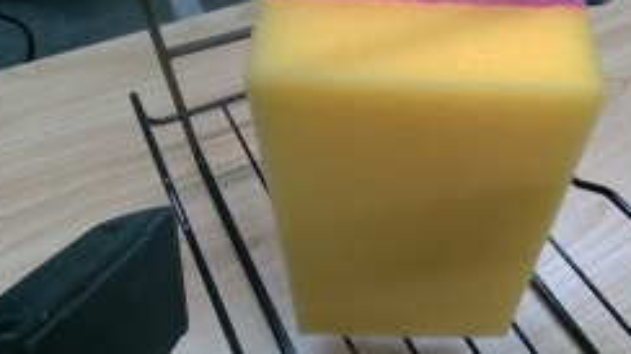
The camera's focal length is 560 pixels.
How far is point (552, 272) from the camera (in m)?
0.24
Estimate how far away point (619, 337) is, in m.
0.23
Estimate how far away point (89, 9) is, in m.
1.42
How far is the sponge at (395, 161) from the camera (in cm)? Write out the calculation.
Physical size ~ 6.6 cm
Opposite edges: (265, 161), (577, 161)
Size in the image = 577 - 265 = 312 px
Distance = focal length * physical size / size in the image = 560 * 6.6 / 312 = 11.8 cm
